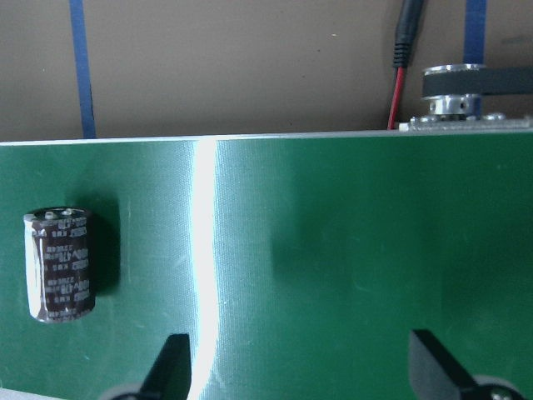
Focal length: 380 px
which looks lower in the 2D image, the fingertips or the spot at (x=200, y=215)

the fingertips

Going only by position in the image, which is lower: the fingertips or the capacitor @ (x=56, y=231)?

the fingertips

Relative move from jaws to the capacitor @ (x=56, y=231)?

left 11.2 cm, up 4.2 cm, forward 2.5 cm

